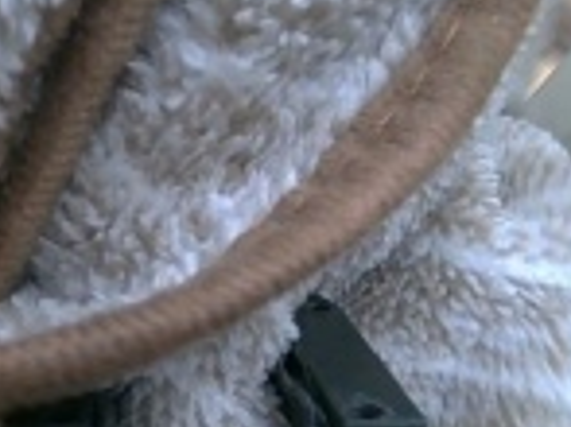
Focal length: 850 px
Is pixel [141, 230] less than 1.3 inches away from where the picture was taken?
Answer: no
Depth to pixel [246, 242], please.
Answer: 82 millimetres
